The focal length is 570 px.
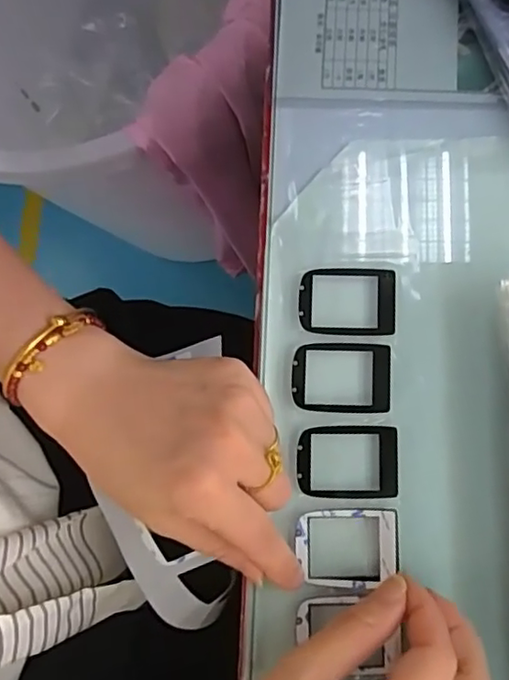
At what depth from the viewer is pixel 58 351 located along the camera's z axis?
0.282 meters

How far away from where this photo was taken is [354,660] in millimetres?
234

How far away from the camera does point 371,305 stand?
0.984ft

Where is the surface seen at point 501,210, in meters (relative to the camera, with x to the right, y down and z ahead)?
(0.141, -0.073, 0.298)

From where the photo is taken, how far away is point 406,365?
29.1 cm

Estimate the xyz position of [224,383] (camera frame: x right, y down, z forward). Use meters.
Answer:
(-0.009, 0.019, 0.266)

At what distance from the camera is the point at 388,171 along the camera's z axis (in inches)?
12.29

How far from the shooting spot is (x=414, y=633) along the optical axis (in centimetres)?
23.4

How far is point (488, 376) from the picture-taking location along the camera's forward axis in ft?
0.907

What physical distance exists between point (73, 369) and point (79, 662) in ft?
0.834

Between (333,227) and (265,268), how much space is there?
0.044m

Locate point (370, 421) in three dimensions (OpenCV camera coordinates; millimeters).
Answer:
(65, 41, 290)

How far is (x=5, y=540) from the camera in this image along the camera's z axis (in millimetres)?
291

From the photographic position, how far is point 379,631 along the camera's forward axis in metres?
0.240
